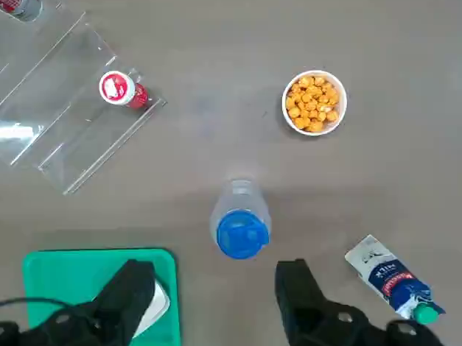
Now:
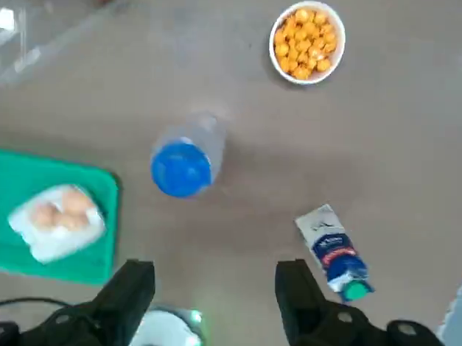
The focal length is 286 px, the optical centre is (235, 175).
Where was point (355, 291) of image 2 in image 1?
[426, 314]
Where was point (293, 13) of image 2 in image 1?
[297, 81]
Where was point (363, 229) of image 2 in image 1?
[412, 251]
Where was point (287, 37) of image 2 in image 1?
[296, 101]
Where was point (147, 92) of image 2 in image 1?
[186, 172]
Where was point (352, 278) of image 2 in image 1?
[418, 302]
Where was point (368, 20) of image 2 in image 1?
[359, 70]
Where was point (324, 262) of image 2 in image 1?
[385, 291]
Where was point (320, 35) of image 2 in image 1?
[323, 93]
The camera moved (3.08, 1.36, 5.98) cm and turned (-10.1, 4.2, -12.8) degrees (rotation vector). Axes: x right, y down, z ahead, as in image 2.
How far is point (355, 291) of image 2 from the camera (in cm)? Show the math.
Same point in image 1: (426, 314)
Lens distortion: small
Corrected for the turn = (426, 314) rotated by (10.1, -4.2, 12.8) degrees = (359, 284)
Shift in y = 284 − 291 = -7 px, too small to triangulate
Estimated depth ≈ 41.9 cm
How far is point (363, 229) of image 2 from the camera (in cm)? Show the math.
Same point in image 1: (412, 251)
Lens distortion: small
Corrected for the turn = (412, 251) rotated by (10.1, -4.2, 12.8) degrees = (364, 229)
Shift in x = 364 − 363 = 1 px, too small to triangulate
Estimated depth ≈ 60.4 cm
